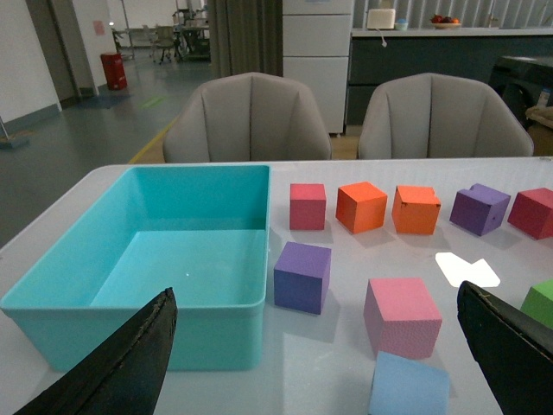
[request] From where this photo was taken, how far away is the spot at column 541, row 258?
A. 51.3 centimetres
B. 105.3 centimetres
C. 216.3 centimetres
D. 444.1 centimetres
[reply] A. 51.3 centimetres
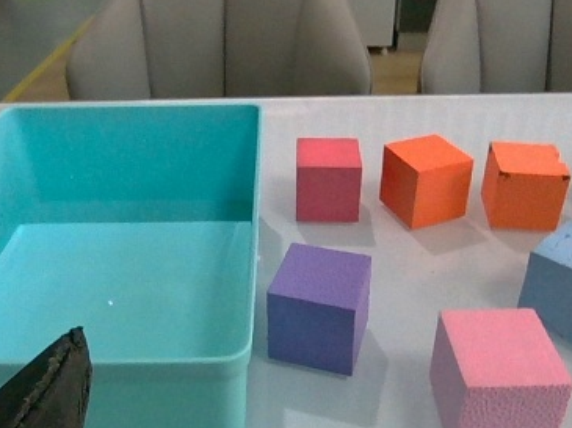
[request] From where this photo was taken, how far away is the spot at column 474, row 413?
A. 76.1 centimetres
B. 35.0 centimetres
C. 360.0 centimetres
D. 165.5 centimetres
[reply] B. 35.0 centimetres
